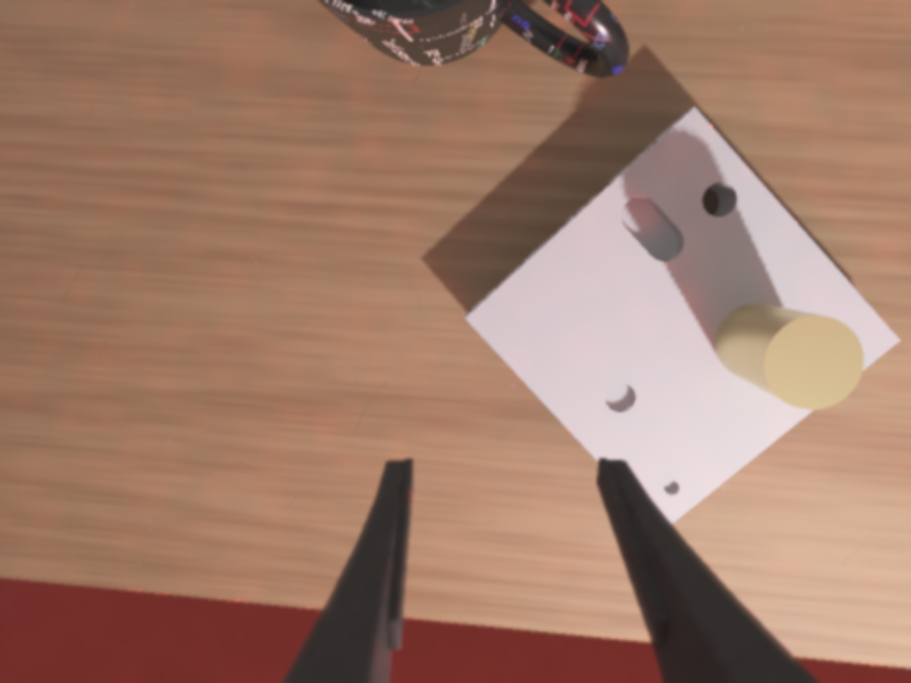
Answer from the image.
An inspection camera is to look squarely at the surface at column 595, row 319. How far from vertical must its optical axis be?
approximately 0°
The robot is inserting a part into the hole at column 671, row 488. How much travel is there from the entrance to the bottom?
approximately 0.3 cm
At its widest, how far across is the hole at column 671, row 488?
approximately 0.6 cm
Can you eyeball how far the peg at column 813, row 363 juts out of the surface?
approximately 4.6 cm
